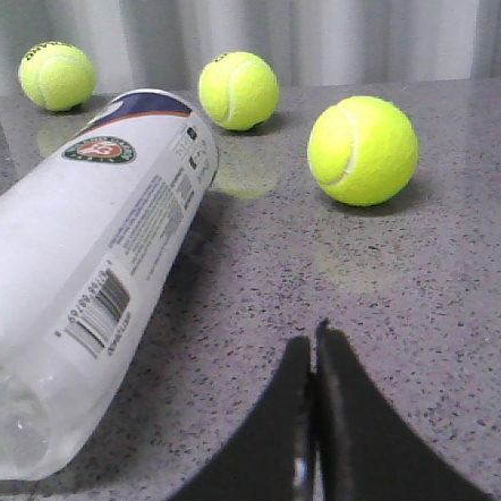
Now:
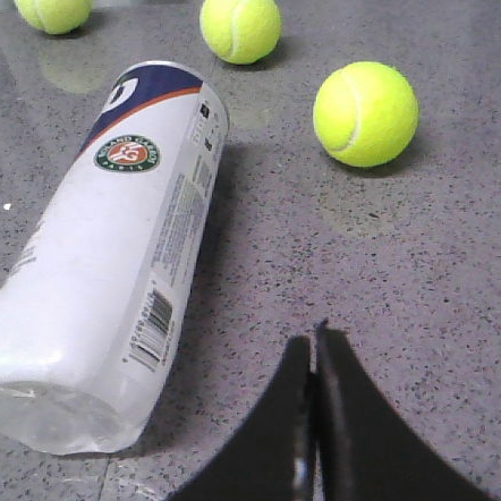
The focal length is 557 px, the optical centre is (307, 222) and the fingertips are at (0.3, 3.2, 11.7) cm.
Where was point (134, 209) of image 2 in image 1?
[97, 192]
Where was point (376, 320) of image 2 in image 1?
[379, 344]
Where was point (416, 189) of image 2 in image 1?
[420, 226]
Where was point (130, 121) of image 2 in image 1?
[108, 128]
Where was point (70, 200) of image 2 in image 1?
[27, 183]
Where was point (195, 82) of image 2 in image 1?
[184, 108]
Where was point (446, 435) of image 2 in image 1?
[471, 466]
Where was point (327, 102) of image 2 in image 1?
[322, 131]
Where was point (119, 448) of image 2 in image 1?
[46, 473]
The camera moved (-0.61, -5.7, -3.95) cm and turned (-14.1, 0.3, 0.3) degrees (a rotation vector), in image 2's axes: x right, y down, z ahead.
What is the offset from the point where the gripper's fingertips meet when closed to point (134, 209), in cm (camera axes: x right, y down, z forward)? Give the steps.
Same point in image 1: (97, 192)
Lens distortion: small
With the camera's turn undone = (97, 192) rotated by (14.1, -0.3, -0.3) degrees = (84, 51)
Parallax in y = 51 - 209 = -158 px
Pixels from centre = 51 - 222 = -171 px
Depth = (focal length × move down - pixels from centre × move ahead) / parallax = (557 × (-5.7) - (-171) × (-3.95)) / (-158) = (-3174.9 - 675.45) / (-158) = -3850.35 / (-158) = 24.4 cm
Right of the camera = (x - centre x) × depth / focal length = (134 - 307) × 24.4 / 557 = -7.6 cm
Down from the camera = (y - centre y) × depth / focal length = (209 - 222) × 24.4 / 557 = -0.6 cm
From the fingertips = (right, down, depth) - fingertips = (-7.6, -0.6, 24.4) - (0.3, 3.2, 11.7) = (-7.9, -3.8, 12.7) cm
Between the fingers? no
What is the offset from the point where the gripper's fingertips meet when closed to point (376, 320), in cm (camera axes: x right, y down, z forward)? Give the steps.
Same point in image 1: (379, 344)
Lens distortion: small
With the camera's turn undone = (379, 344) rotated by (14.1, -0.3, -0.3) degrees = (375, 205)
Parallax in y = 205 - 320 = -115 px
Pixels from centre = 205 - 222 = -17 px
Depth = (focal length × move down - pixels from centre × move ahead) / parallax = (557 × (-5.7) - (-17) × (-3.95)) / (-115) = (-3174.9 - 67.15) / (-115) = -3242.05 / (-115) = 28.2 cm
Right of the camera = (x - centre x) × depth / focal length = (376 - 307) × 28.2 / 557 = 3.5 cm
Down from the camera = (y - centre y) × depth / focal length = (320 - 222) × 28.2 / 557 = 5.0 cm
From the fingertips = (right, down, depth) - fingertips = (3.5, 5.0, 28.2) - (0.3, 3.2, 11.7) = (3.2, 1.8, 16.5) cm
Between the fingers? no
